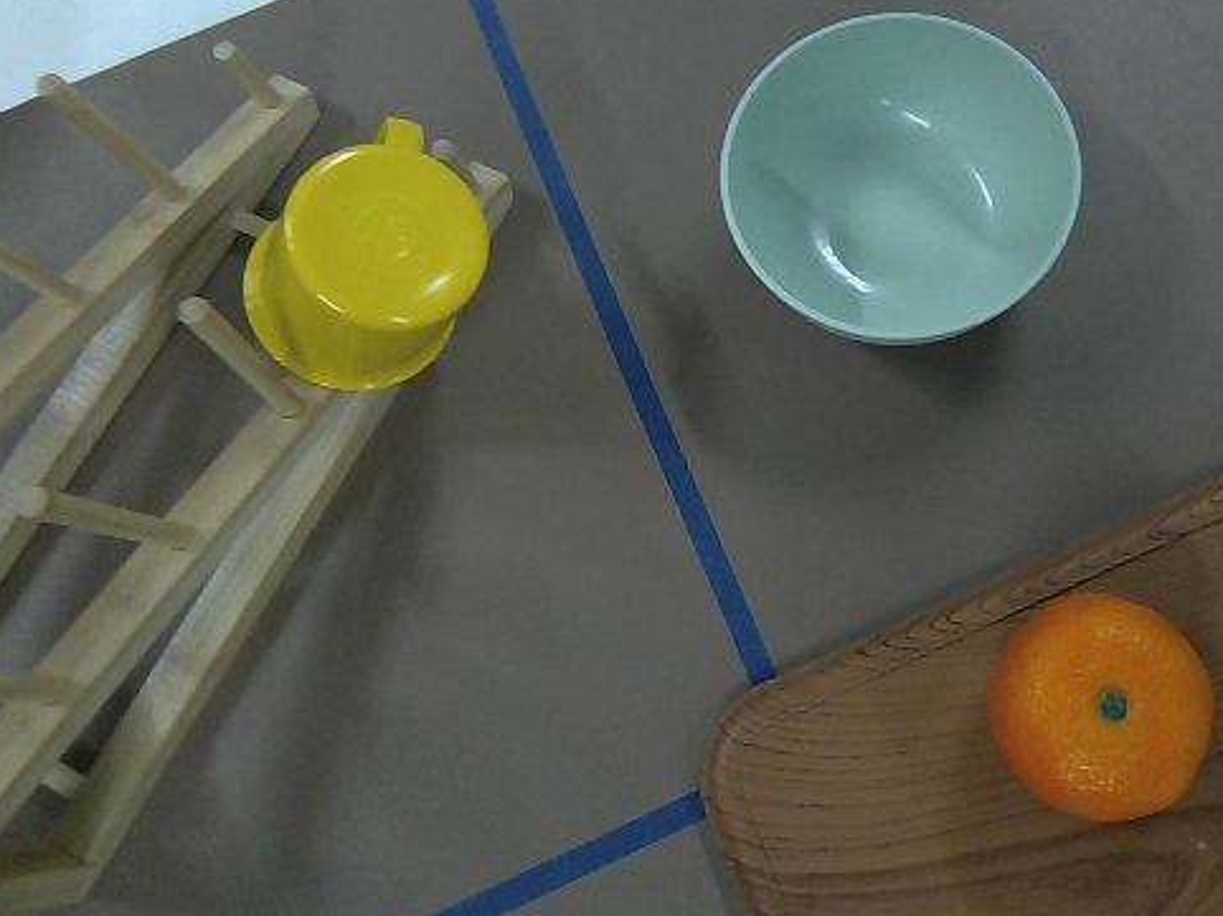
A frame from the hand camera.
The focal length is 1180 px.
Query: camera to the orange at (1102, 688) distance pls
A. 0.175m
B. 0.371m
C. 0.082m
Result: B.
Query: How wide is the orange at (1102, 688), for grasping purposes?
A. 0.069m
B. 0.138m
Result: A.
